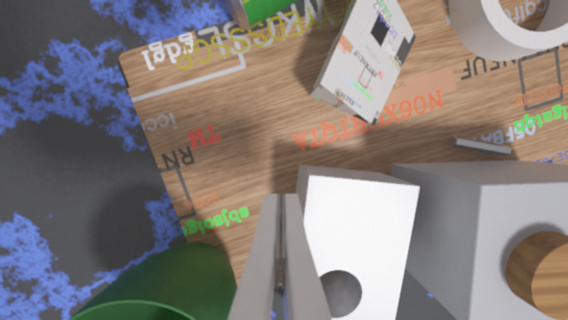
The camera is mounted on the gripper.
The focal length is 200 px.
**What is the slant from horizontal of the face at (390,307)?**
about 0°

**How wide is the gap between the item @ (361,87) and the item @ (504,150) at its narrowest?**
about 6.5 cm

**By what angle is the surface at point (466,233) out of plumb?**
about 0°

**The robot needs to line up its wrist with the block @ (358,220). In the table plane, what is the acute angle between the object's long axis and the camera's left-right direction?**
about 84°

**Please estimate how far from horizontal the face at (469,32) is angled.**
about 90°

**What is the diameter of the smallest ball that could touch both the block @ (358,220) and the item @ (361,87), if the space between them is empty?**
about 3.9 cm

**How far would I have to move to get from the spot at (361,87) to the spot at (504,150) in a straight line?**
about 13.9 cm

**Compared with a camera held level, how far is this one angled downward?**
about 83°

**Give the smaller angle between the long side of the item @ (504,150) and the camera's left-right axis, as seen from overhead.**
about 10°

